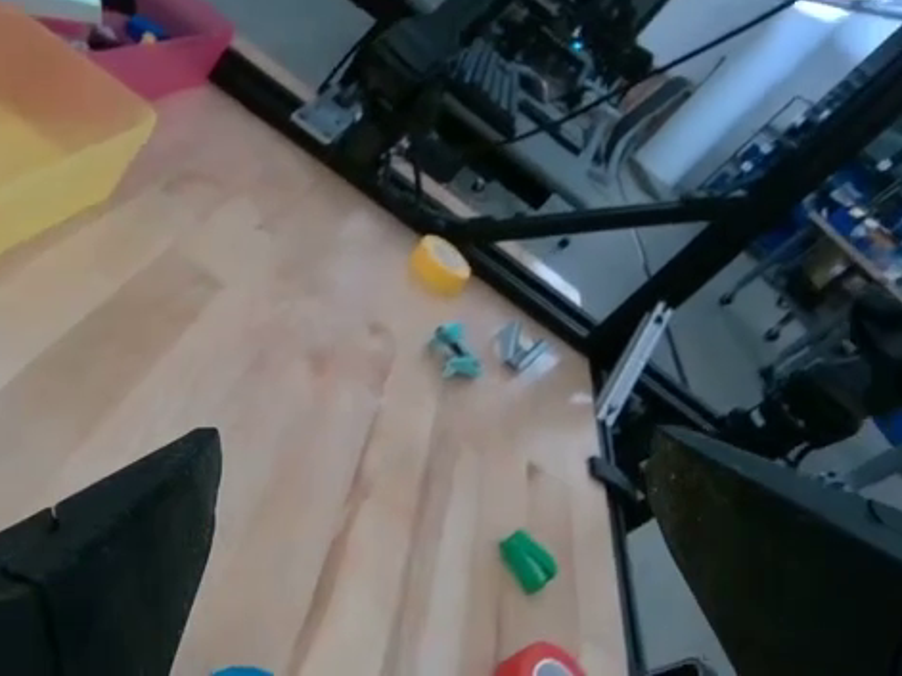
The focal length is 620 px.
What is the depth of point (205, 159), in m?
0.546
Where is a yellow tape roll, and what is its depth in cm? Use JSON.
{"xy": [439, 265], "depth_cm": 61.6}
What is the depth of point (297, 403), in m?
0.408
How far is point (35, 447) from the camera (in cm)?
28.7
